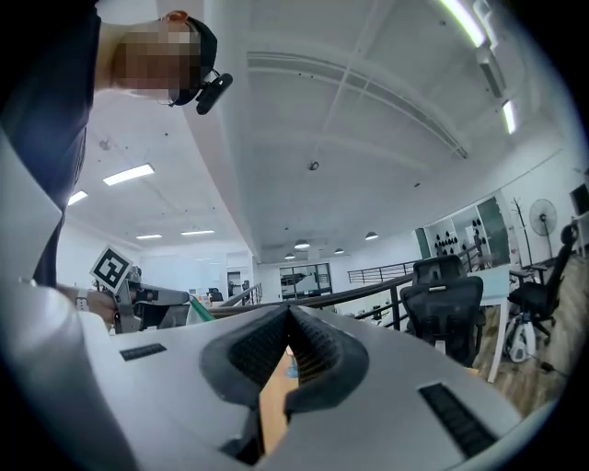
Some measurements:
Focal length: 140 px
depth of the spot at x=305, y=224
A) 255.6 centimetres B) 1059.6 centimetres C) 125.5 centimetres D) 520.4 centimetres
D
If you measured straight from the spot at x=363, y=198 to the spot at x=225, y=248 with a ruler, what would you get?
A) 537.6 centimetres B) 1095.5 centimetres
A
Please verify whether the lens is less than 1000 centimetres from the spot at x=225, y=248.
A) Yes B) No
A
